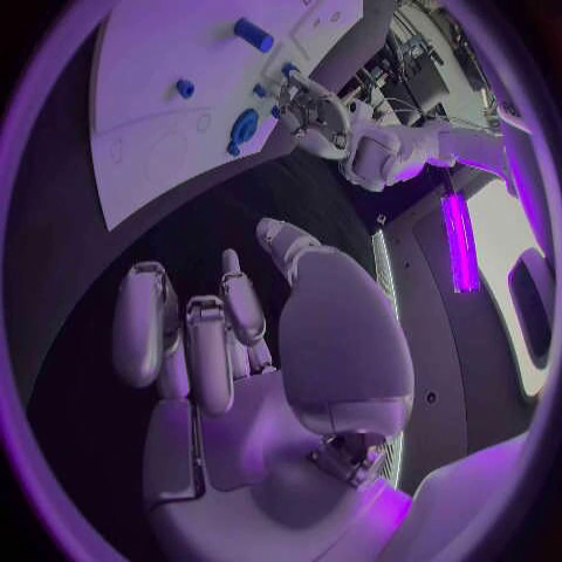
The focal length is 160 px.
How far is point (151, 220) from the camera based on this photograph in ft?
0.680

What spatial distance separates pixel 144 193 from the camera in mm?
149

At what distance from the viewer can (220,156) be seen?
25.2 centimetres

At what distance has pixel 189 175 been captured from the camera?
21.2 cm

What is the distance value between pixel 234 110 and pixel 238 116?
20mm

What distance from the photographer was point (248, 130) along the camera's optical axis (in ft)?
0.750

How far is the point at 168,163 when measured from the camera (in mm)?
153

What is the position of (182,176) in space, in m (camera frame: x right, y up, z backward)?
(-0.147, 0.130, -0.198)

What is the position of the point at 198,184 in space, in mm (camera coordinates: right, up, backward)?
(-159, 156, -272)

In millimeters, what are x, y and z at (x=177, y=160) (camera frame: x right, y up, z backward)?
(-137, 132, -167)

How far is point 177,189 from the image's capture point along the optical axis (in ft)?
0.729

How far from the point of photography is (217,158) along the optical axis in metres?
0.248

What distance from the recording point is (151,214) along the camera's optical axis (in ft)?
0.651
